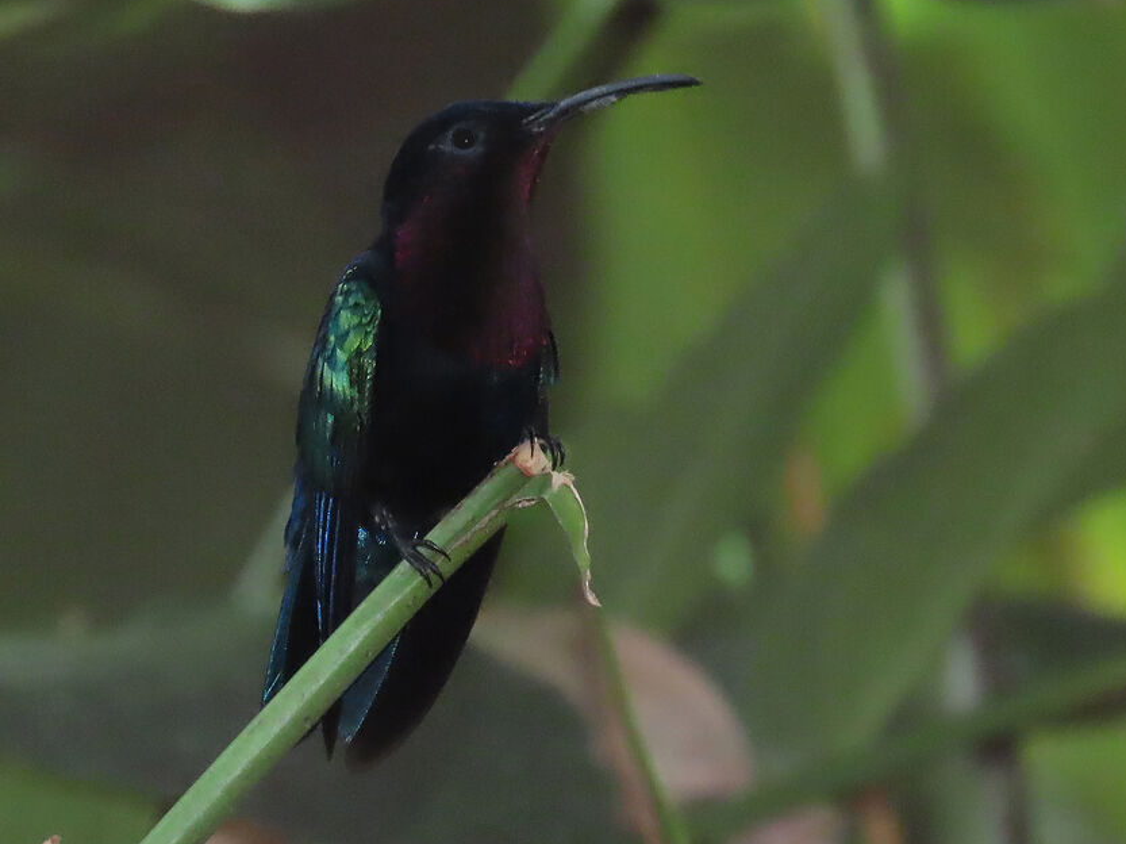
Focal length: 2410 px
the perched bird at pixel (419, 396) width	3.2 cm
